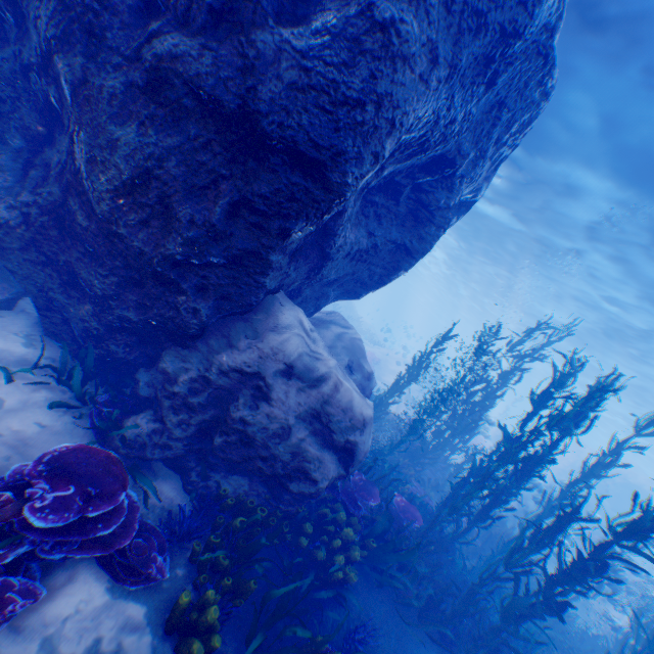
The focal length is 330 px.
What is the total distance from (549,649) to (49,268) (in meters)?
14.1

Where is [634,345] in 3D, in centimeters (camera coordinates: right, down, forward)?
(1816, 112, 1934)

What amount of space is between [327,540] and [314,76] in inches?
282

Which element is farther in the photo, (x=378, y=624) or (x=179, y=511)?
(x=378, y=624)

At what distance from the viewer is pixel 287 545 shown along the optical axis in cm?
570

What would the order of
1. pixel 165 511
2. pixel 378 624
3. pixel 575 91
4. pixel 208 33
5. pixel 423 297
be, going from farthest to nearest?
pixel 423 297
pixel 575 91
pixel 378 624
pixel 165 511
pixel 208 33

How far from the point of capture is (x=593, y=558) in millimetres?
5840

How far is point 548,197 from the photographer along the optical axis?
14.2m

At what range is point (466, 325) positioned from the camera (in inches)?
2323

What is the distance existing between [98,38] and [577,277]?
2147cm

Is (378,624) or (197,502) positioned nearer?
(197,502)

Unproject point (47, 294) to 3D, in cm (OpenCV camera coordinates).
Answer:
(-447, -51, 523)

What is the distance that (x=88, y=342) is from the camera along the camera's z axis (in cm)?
544

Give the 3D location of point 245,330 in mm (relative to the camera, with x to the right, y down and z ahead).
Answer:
(-1308, 58, 5266)

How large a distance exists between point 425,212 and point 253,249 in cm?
423

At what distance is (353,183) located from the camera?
4094 millimetres

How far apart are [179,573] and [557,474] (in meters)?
32.9

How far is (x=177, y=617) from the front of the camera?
144 inches

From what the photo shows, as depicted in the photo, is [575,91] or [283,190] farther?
[575,91]

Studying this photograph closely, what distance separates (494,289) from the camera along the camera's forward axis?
3028 cm

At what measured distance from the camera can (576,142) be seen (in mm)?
10891

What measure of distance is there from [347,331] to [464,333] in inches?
2662

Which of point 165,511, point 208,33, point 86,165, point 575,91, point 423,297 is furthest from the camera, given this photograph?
point 423,297
